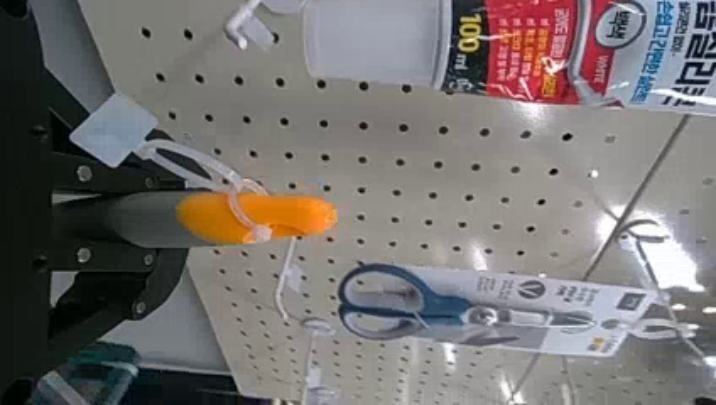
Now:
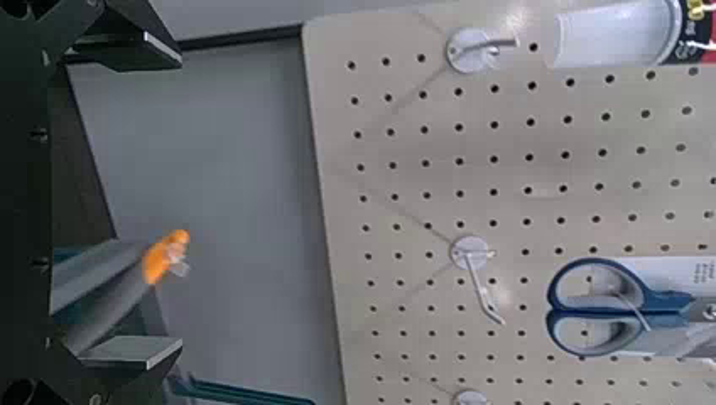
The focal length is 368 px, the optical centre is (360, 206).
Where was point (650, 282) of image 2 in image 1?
[437, 287]
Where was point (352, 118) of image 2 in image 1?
[147, 53]
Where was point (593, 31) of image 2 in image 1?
[347, 38]
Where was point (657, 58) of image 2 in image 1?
[433, 85]
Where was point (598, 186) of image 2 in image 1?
[438, 164]
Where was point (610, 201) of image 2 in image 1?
[449, 180]
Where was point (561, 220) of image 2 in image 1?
[398, 192]
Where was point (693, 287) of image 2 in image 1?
[474, 295]
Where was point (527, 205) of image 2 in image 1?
[363, 174]
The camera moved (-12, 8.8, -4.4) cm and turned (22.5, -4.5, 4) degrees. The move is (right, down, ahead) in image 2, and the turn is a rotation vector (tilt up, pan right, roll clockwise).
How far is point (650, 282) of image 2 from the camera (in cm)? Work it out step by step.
Match in image 1: (437, 287)
Lens distortion: small
With the camera's turn undone = (437, 287) rotated by (-22.5, 4.5, -4) degrees = (498, 458)
Parallax in y = 458 − 282 = 176 px
Pixels from centre = 458 − 206 = 252 px
Depth = (focal length × move down − pixels from centre × move ahead) / parallax = (368 × 8.8 − 252 × (-4.4)) / 176 = (3238.4 − (-1108.8)) / 176 = 4347.2 / 176 = 24.7 cm
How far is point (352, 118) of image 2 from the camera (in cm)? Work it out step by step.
Match in image 1: (147, 53)
Lens distortion: small
With the camera's turn undone = (147, 53) rotated by (-22.5, 4.5, -4) degrees = (193, 221)
Parallax in x = 193 − 352 = -159 px
Pixels from centre = 193 − 360 = -167 px
Depth = (focal length × move right − pixels from centre × move ahead) / parallax = (368 × (-12) − (-167) × (-4.4)) / (-159) = (-4416 − 734.8) / (-159) = -5150.8 / (-159) = 32.4 cm
